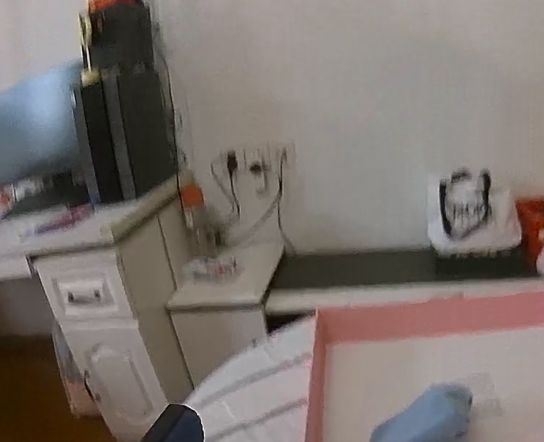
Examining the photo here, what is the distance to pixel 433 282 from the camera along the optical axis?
4.258 ft

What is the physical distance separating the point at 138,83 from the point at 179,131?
0.934 feet

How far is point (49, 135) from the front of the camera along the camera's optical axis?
1628 millimetres

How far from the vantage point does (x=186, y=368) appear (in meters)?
1.488

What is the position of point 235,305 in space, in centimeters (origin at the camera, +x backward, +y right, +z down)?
(-134.3, -11.0, 24.4)

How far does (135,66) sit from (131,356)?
906 mm

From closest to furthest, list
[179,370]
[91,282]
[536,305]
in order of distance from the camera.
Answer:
1. [536,305]
2. [91,282]
3. [179,370]

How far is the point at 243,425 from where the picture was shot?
0.405 meters

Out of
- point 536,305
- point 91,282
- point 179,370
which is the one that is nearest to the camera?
point 536,305

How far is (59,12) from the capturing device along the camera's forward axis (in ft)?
5.353

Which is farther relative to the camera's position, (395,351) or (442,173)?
(442,173)

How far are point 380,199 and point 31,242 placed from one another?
45.14 inches

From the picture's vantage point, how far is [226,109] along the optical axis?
159.5 cm

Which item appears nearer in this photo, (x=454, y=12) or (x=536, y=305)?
(x=536, y=305)

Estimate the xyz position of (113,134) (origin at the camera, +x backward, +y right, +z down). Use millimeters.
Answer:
(-1362, -498, -271)

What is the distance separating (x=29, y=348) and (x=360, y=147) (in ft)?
6.454

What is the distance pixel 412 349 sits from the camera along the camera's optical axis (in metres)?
0.480

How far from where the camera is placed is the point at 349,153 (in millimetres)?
1547

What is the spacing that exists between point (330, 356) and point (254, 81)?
1231 mm

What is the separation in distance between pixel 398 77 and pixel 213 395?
1264 mm

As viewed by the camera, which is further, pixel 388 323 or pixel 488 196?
pixel 488 196

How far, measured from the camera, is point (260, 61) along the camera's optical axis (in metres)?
1.520

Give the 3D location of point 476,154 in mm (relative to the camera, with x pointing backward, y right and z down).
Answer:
(-1445, 675, -239)
